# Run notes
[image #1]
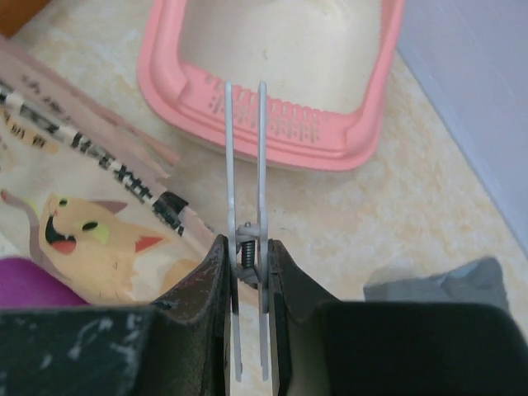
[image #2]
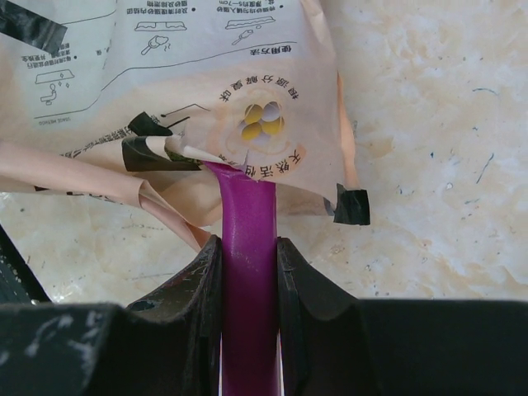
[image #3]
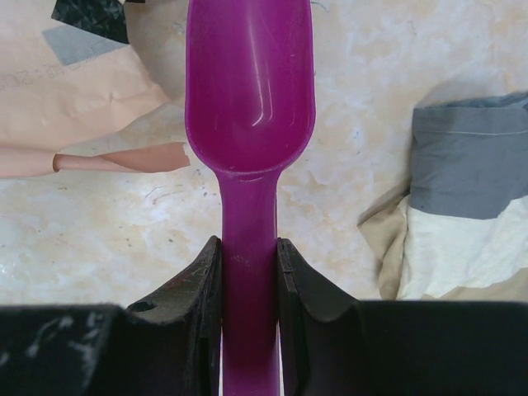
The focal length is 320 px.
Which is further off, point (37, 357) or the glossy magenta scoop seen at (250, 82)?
the glossy magenta scoop seen at (250, 82)
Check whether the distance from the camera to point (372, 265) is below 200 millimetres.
no
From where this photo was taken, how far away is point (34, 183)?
227 millimetres
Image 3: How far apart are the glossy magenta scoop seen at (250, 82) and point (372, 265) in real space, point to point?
279 millimetres
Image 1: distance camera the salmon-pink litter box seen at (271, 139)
330 millimetres
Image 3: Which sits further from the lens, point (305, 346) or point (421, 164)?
point (421, 164)
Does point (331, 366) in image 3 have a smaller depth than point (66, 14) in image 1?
yes
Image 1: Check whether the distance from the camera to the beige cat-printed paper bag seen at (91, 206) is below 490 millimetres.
yes
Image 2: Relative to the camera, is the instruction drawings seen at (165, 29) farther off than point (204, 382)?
yes
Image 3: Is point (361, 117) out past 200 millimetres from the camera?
yes
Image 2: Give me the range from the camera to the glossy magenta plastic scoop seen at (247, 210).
131 millimetres
